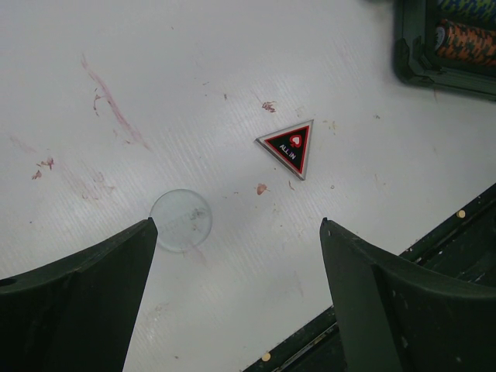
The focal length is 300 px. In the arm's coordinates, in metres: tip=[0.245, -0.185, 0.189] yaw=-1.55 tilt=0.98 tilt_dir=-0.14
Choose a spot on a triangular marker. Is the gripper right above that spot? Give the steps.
Triangular marker: at (288, 143)
Spot straight below the gripper: (204, 221)
Gap right in the image ≈ 0.091 m
Gap up in the image ≈ 0.084 m
Image right, in the arm's axes = (cos(yaw), sin(yaw)) = (cos(-1.55), sin(-1.55)) = (0.021, -1.000)
Image up, in the arm's axes = (-sin(yaw), cos(yaw)) = (1.000, 0.021)
Move = gap right × image right + gap up × image up = 0.091 × (0.021, -1.000) + 0.084 × (1.000, 0.021) = (0.086, -0.089) m
Goal = tip + move = (0.245, -0.185) + (0.086, -0.089) = (0.331, -0.274) m
Length of the move = √(0.086² + (-0.089)²) = 0.124 m
Lined up (within 0.02 m)? 0.124 ≥ 0.02, so no
